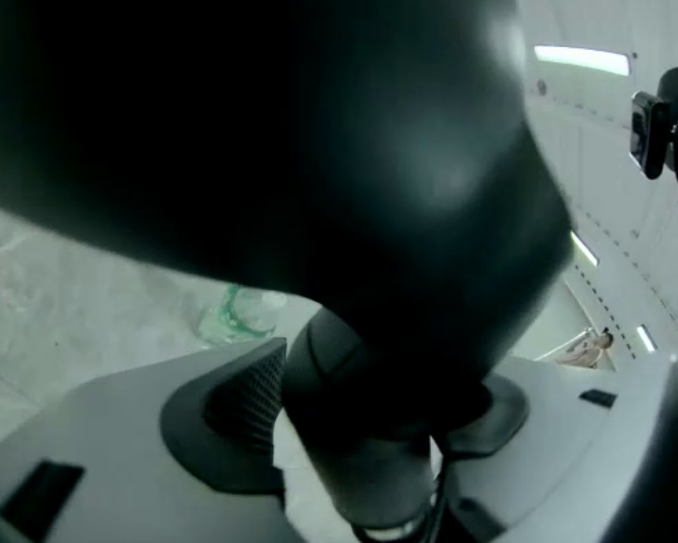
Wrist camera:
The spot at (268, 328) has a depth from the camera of 30.9 cm.
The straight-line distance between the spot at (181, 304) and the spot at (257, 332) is 17.2 cm.
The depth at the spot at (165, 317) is 30.7 cm.
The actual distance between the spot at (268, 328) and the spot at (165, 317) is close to 19.1 cm.
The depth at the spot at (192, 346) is 33.1 cm.
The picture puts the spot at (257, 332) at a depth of 29.8 cm.
